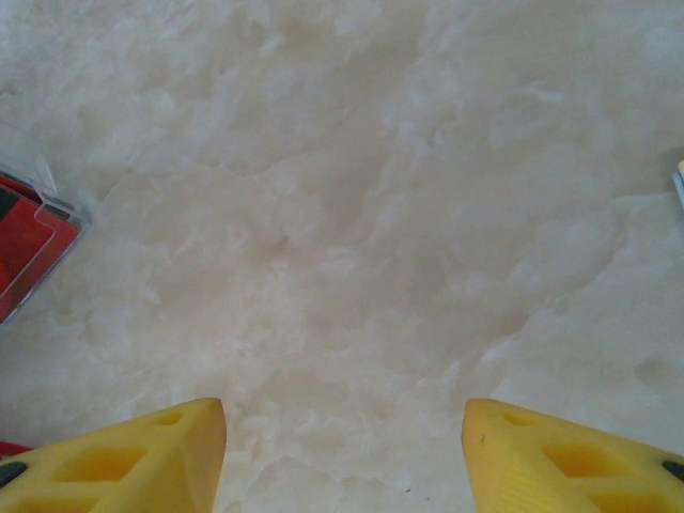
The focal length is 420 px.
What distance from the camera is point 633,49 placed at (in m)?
0.182

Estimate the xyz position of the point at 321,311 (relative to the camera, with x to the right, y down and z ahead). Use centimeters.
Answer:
(-1.0, 2.4, 20.4)

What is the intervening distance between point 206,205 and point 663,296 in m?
0.222

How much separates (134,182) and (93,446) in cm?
23.5

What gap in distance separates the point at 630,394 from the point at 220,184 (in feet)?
0.721

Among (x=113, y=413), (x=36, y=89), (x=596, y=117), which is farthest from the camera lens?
(x=36, y=89)

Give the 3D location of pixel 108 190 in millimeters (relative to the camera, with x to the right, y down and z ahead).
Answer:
(-154, -46, 276)

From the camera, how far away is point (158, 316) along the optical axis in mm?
237

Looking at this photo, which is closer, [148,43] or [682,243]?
[682,243]

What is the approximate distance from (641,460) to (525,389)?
0.107 meters

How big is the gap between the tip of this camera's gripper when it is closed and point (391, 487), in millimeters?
102

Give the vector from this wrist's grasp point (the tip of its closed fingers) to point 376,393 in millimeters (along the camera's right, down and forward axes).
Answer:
(15, 23, 92)

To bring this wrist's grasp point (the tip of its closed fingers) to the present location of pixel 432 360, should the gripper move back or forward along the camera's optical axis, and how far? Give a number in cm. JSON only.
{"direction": "forward", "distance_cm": 8.7}

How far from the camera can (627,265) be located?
164mm

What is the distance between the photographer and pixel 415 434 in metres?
0.176

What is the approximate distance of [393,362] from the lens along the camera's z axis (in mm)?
186

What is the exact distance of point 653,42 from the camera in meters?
0.180

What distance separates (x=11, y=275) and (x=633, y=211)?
0.344 metres

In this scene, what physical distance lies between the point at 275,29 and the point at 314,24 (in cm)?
2.7

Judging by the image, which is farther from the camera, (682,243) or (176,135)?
(176,135)

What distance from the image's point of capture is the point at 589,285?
0.167m

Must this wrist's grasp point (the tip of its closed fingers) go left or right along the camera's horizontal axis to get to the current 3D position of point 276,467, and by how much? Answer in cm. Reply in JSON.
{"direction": "left", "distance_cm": 3.1}

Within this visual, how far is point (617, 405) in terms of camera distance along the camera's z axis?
0.154 meters

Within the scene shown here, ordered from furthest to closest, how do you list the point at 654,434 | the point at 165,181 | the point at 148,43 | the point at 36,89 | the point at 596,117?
the point at 36,89 > the point at 148,43 > the point at 165,181 > the point at 596,117 > the point at 654,434

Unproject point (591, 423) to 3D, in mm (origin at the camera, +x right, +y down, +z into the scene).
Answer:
(93, 61, 156)

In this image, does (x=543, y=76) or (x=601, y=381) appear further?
(x=543, y=76)

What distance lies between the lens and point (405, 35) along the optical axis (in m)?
0.225
